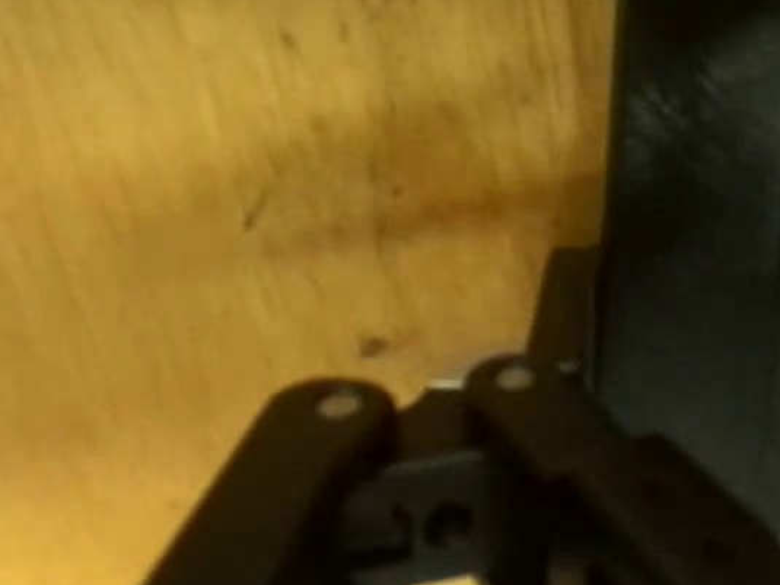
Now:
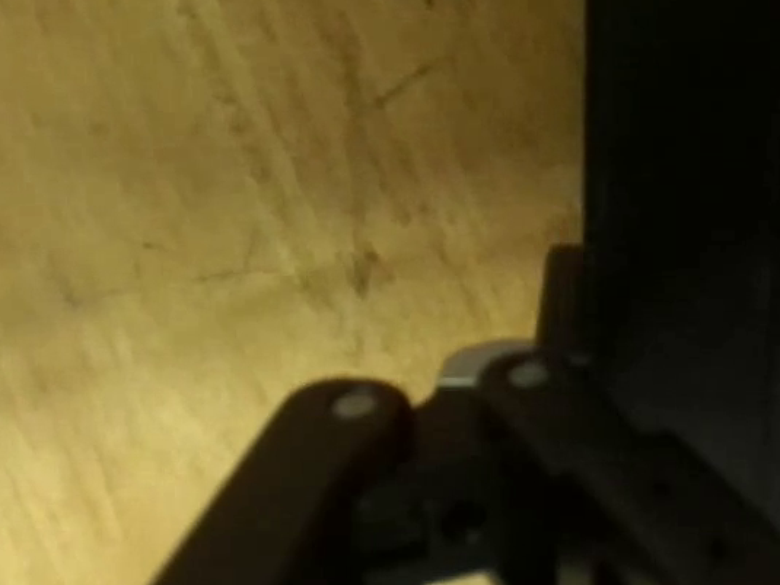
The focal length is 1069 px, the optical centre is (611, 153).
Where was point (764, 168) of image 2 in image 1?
moved
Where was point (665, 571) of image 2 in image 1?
on the gripper
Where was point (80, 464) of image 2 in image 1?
out of view
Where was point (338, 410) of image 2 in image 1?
on the gripper
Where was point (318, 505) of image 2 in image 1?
on the gripper
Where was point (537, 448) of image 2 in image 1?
on the gripper
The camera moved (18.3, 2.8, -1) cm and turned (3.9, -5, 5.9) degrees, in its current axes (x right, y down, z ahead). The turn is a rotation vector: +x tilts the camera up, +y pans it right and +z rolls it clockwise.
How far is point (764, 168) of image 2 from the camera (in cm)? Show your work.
Match in image 1: it moved, so can't triangulate
Depth ≈ 14.5 cm
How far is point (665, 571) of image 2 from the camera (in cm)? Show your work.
Match in image 1: it moves with the camera, so can't triangulate
Depth ≈ 8.4 cm
